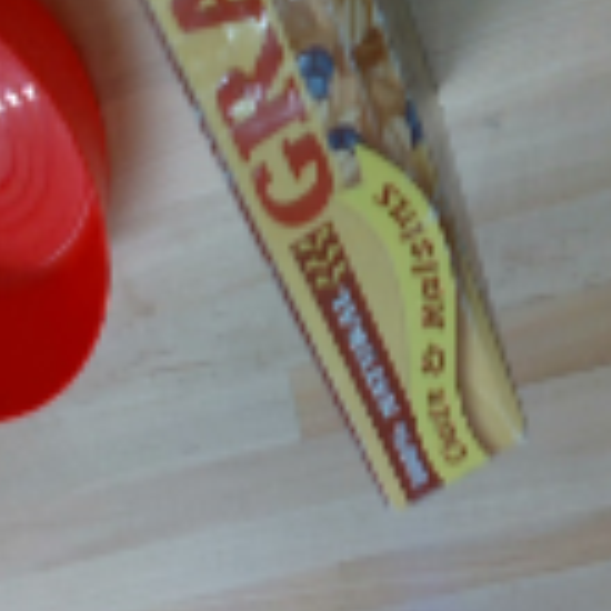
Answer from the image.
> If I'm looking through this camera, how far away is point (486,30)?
It's about 247 mm away.
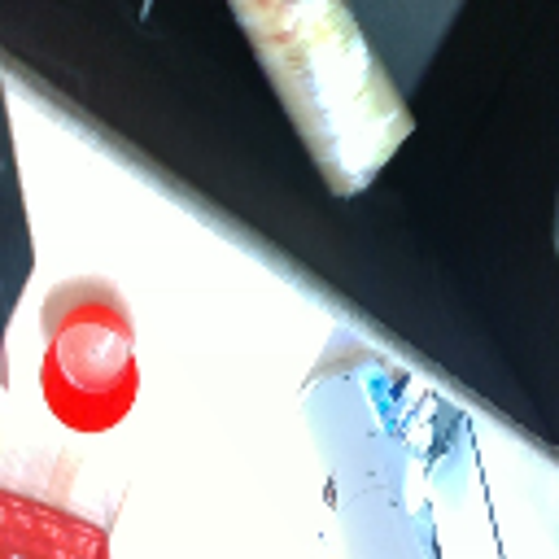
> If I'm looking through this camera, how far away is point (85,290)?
It's about 688 mm away.
